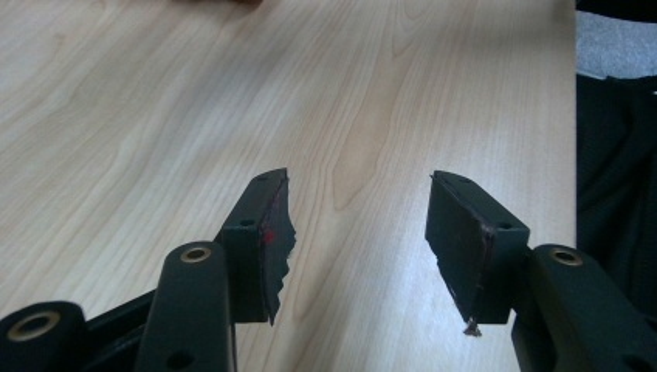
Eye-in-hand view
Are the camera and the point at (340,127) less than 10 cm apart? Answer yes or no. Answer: no
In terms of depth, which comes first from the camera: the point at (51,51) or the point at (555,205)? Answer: Going with the point at (555,205).
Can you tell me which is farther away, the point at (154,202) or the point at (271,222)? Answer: That would be the point at (154,202).
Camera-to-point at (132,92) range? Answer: 21.3 cm.
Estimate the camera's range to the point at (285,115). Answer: It's about 21.1 cm away.
